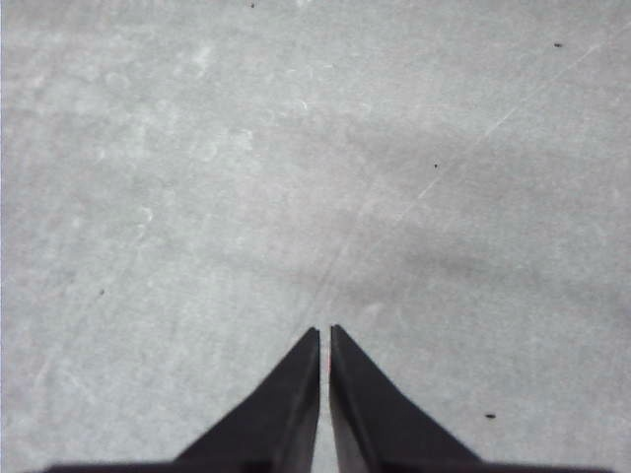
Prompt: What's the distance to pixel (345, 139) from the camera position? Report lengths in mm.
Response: 304 mm

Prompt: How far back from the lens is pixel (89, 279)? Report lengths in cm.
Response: 29.6 cm

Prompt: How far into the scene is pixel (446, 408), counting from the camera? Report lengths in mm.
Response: 247 mm

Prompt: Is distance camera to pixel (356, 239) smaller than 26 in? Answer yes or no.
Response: yes

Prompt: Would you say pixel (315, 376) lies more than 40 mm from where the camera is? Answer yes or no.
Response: yes

